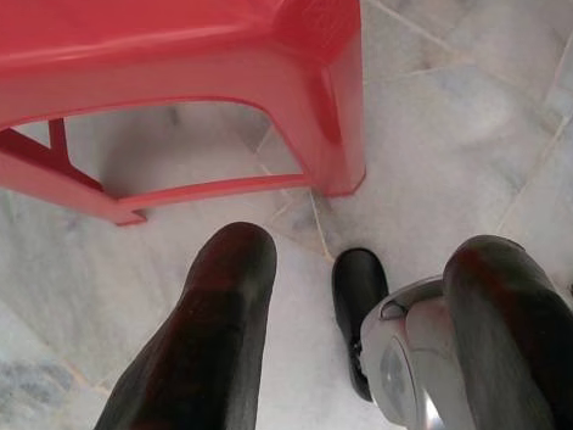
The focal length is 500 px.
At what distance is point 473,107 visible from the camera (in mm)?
646

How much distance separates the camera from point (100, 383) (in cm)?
66.7

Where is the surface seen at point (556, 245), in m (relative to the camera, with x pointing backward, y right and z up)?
(-0.633, 0.360, -0.040)

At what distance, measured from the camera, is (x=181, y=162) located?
0.66 meters

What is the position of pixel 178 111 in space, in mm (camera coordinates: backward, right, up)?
(-666, -140, 134)

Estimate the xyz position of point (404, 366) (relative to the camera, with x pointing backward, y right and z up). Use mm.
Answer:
(-312, 76, -98)

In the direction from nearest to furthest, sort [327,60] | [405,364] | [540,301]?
[540,301] < [327,60] < [405,364]

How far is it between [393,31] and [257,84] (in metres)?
0.47

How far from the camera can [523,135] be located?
0.64m

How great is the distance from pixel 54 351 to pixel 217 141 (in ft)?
1.15

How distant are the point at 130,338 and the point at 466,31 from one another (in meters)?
0.60

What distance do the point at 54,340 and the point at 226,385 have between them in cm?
69.8

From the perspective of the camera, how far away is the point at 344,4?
23.7 centimetres

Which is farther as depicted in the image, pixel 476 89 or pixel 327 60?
pixel 476 89

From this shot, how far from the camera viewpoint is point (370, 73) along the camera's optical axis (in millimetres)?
655

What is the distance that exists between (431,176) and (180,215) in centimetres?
33.3

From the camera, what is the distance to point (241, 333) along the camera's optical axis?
0.07m

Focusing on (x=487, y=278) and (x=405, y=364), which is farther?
(x=405, y=364)

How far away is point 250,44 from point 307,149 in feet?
0.55

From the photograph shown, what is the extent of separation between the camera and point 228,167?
660 millimetres

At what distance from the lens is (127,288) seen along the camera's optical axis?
667 mm

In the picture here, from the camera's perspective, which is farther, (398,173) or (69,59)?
(398,173)

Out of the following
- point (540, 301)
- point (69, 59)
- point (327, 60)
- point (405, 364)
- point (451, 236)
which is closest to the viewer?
point (540, 301)
